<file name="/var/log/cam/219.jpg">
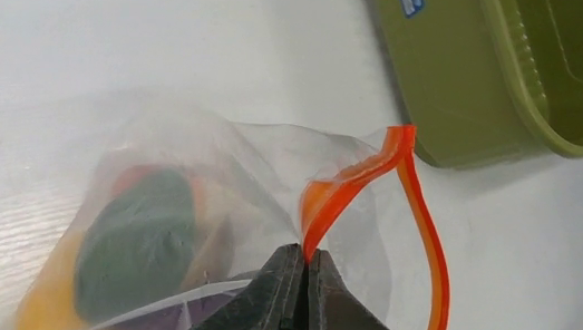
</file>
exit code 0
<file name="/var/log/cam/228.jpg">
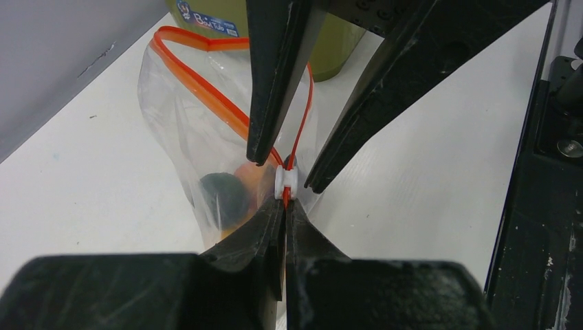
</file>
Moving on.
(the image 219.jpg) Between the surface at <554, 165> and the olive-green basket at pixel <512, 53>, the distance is 33.7 centimetres.
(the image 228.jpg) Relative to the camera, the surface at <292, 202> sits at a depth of 13.3 centimetres.
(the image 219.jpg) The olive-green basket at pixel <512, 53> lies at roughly 37.6 centimetres from the camera.
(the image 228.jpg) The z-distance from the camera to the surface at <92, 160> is 46.2 centimetres.
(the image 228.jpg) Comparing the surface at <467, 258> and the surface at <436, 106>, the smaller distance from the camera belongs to the surface at <467, 258>.
